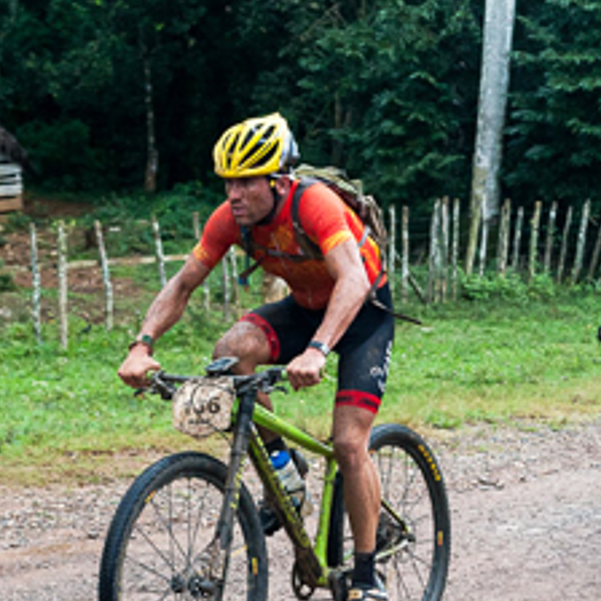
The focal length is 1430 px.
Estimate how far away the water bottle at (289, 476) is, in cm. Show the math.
Endpoints: (298, 454), (295, 508)
Real size ~ 20.0 cm
Size in pixels = sqrt((298 - 295)**2 + (508 - 454)**2) = 54 px
Distance = focal length * real size / size in pixels = 1430 * 20.0 / 54 = 529.6 cm
